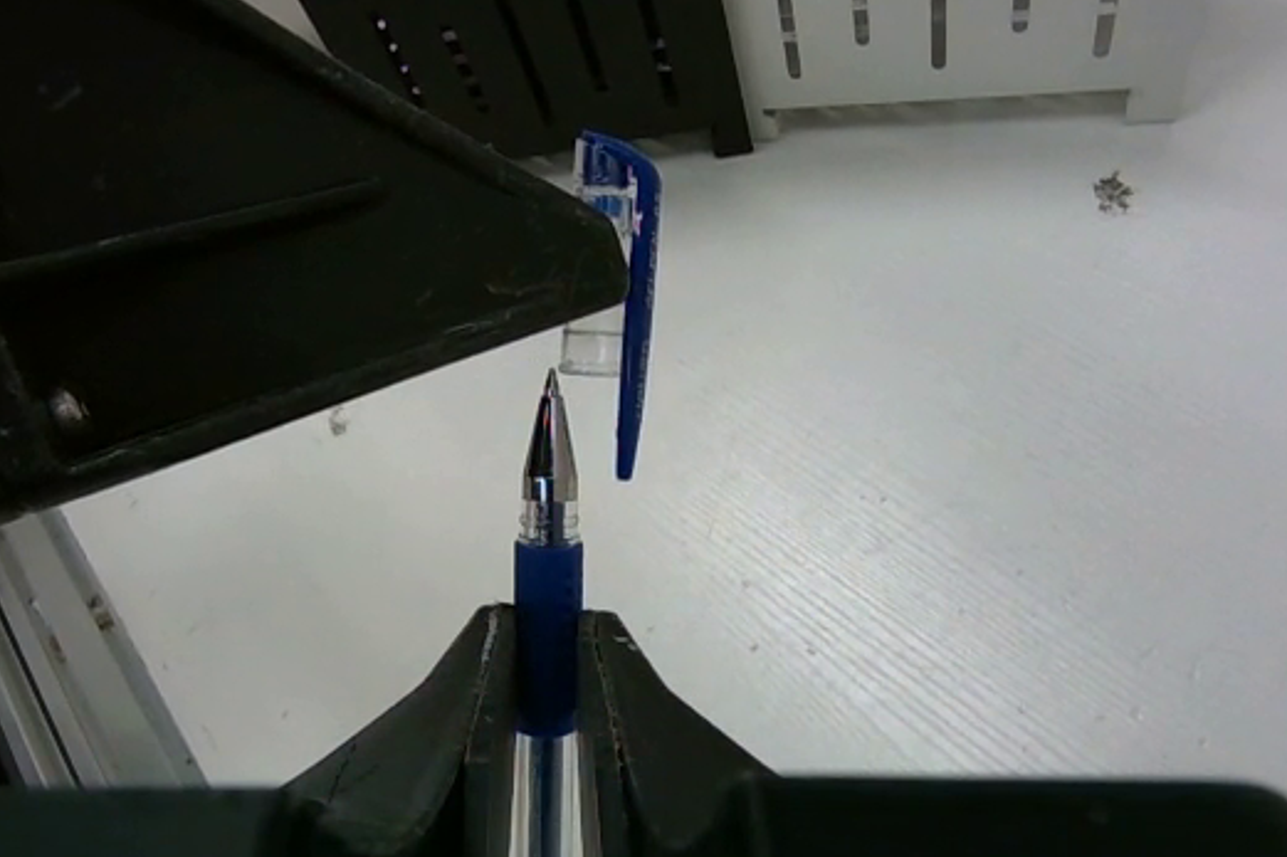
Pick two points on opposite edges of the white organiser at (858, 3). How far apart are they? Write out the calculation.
Physical span ≈ 17.9 cm
Edges: (729, 13), (1201, 13)
Span in pixels = 1201 - 729 = 472 px
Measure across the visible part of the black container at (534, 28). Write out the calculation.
Physical span ≈ 18.8 cm
Edges: (319, 30), (727, 30)
Span in pixels = 727 - 319 = 408 px
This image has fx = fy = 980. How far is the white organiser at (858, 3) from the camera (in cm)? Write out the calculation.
Depth = focal length · physical span / span in pixels = 980 · 17.9 / 472 = 37.2 cm
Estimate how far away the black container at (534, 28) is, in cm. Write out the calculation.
Depth = focal length · physical span / span in pixels = 980 · 18.8 / 408 = 45.2 cm
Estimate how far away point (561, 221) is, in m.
0.13
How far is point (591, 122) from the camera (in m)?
0.48
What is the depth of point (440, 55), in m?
0.45
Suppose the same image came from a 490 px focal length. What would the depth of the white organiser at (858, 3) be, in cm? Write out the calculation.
Depth = focal length · physical span / span in pixels = 490 · 17.9 / 472 = 18.6 cm
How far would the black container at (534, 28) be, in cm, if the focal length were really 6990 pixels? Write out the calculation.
Depth = focal length · physical span / span in pixels = 6990 · 18.8 / 408 = 322.1 cm
